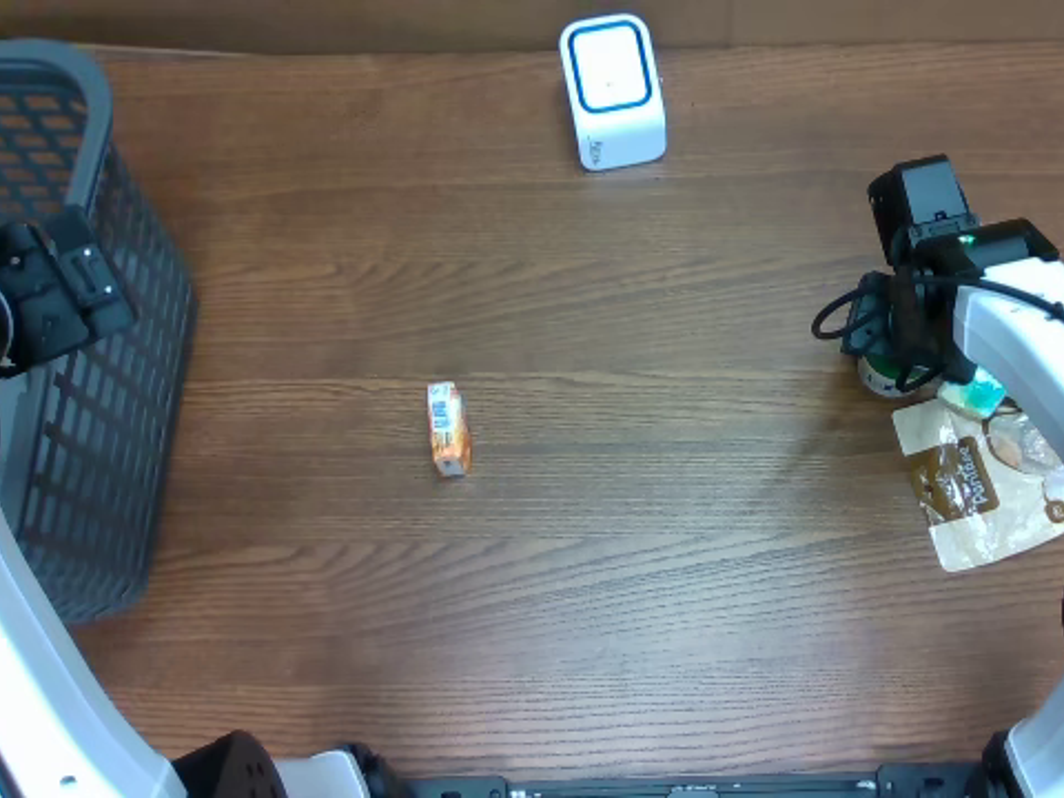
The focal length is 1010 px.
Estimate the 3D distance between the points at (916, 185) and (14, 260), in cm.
53.9
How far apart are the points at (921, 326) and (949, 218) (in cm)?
7.6
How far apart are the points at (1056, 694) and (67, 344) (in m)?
0.582
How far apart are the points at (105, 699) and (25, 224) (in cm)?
24.2
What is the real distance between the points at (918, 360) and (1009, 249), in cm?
19.2
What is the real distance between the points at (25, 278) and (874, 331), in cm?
57.9
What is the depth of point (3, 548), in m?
0.371
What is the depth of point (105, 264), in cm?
52.4
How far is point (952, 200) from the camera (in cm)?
69.3
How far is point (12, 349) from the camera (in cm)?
48.5
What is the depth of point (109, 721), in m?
0.390
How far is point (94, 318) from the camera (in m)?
0.526
